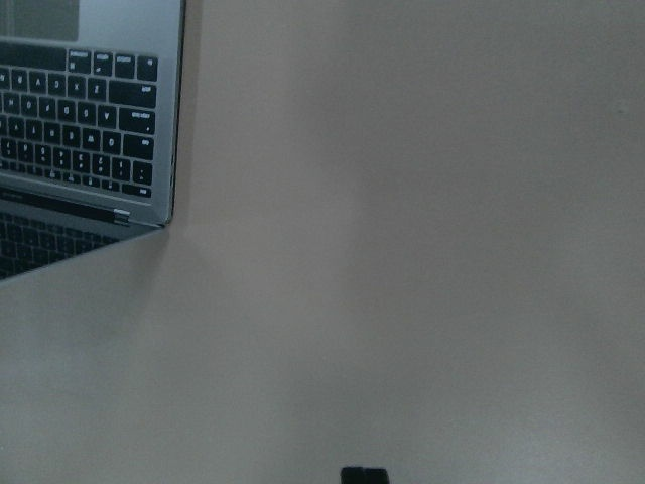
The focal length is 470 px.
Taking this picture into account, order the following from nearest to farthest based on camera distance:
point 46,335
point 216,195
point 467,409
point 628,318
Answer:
point 628,318, point 467,409, point 216,195, point 46,335

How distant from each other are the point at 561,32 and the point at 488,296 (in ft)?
0.507

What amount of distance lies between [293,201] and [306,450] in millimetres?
191

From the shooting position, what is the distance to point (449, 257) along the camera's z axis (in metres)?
0.293

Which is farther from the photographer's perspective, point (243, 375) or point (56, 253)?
point (243, 375)

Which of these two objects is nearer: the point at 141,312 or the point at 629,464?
the point at 629,464

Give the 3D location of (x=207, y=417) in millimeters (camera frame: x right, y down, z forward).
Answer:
(-96, 145, 382)

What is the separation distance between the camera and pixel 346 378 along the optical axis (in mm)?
334

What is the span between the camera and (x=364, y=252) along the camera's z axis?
311mm

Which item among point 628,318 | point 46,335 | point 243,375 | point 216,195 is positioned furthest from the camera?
point 46,335

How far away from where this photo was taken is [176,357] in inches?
14.94

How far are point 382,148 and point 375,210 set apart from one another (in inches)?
1.55

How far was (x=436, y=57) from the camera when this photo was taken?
0.897 ft

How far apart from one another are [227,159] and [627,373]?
0.942 feet

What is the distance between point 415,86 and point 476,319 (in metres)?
0.149

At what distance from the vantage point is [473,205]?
0.927 feet

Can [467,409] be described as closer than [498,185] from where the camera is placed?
No

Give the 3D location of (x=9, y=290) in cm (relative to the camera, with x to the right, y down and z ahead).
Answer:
(-28.9, 4.6, 42.7)

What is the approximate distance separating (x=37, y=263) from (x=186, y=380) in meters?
0.167

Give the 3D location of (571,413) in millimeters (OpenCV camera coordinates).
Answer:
(154, 107, 288)

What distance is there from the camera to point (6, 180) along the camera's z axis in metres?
0.391

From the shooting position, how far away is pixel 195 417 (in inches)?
15.19

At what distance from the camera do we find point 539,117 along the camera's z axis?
26.1 centimetres
